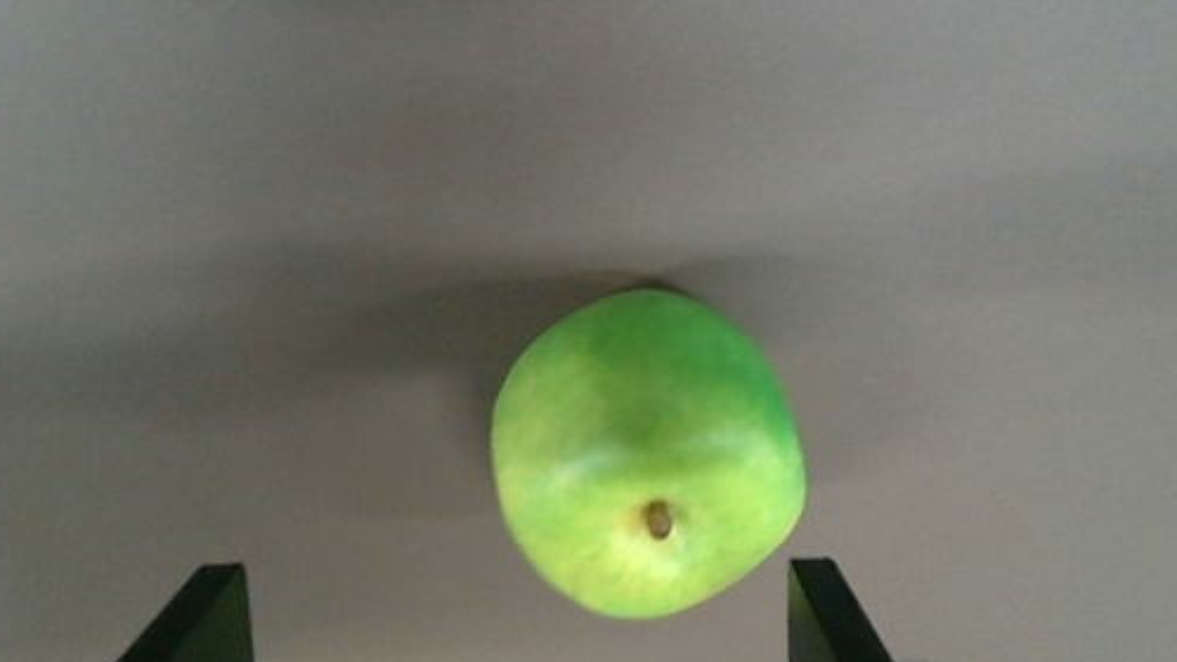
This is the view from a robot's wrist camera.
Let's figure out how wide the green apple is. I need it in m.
0.078
